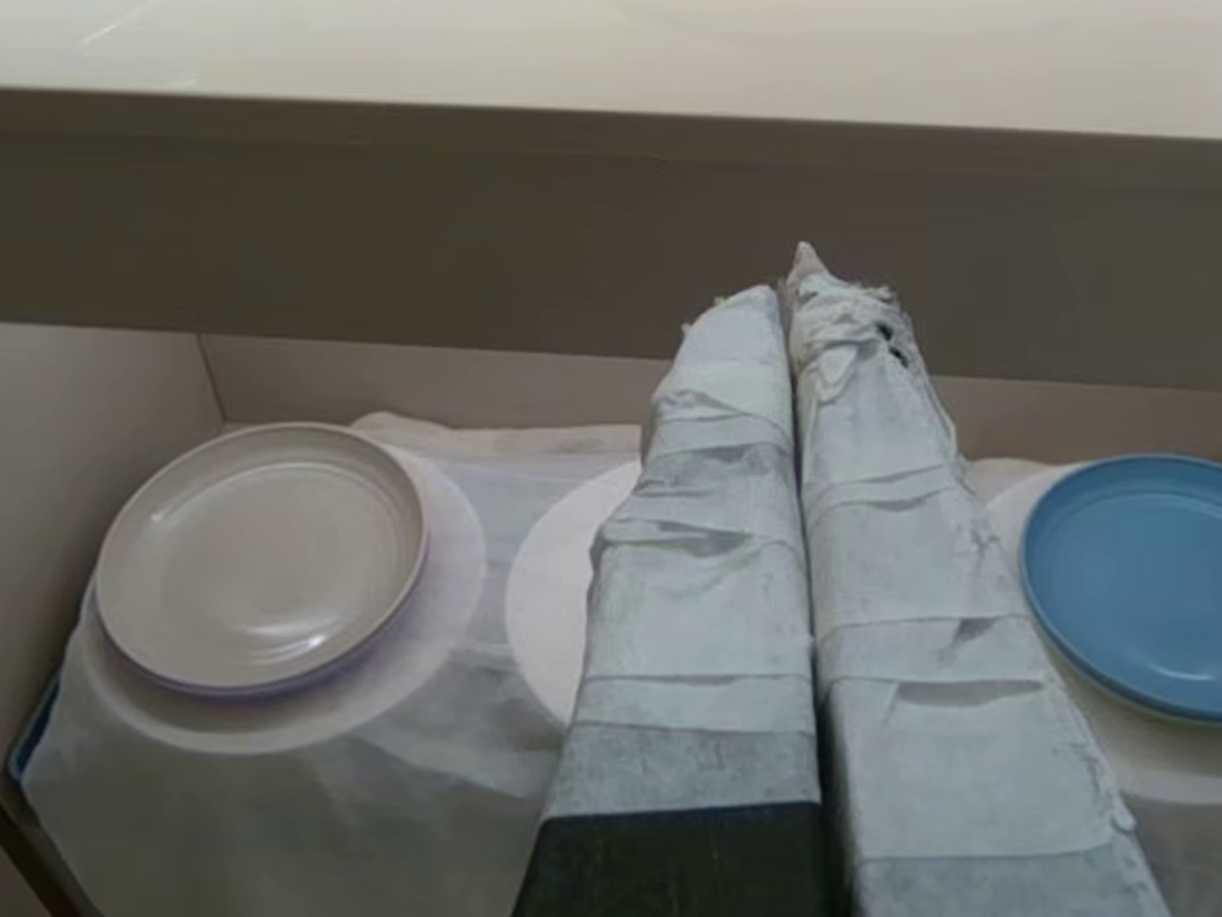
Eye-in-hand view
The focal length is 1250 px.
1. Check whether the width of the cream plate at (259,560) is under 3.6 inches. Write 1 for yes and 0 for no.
0
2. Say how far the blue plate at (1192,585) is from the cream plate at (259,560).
Roughly 21.9 inches
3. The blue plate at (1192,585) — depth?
Roughly 29.1 inches
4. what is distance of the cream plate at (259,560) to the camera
Roughly 29.6 inches
